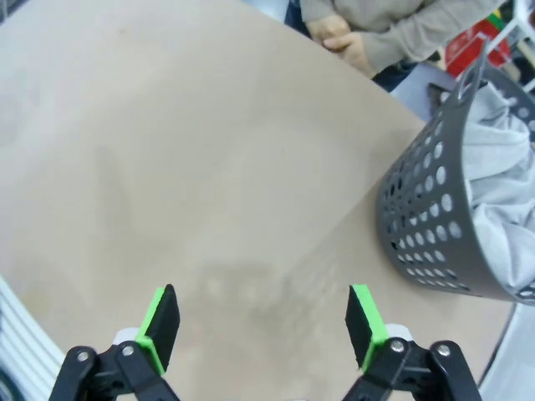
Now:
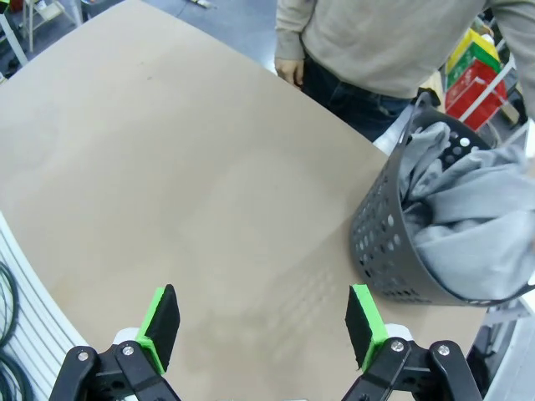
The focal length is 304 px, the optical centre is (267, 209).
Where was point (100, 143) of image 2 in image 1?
[67, 113]
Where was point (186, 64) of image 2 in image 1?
[167, 12]
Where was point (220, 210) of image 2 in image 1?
[216, 183]
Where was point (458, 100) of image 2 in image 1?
[459, 56]
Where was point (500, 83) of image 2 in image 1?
[503, 40]
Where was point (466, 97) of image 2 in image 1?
[468, 52]
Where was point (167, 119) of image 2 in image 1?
[145, 77]
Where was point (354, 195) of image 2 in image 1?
[377, 158]
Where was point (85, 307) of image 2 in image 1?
[63, 315]
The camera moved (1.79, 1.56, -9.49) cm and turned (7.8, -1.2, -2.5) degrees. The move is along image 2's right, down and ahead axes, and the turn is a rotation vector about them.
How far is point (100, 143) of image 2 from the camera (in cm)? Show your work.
In image 1: (67, 113)
Lens distortion: too large to triangulate
Estimated depth ≈ 48.6 cm
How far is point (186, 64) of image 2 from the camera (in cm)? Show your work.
In image 1: (167, 12)
Lens distortion: too large to triangulate
Estimated depth ≈ 57.6 cm
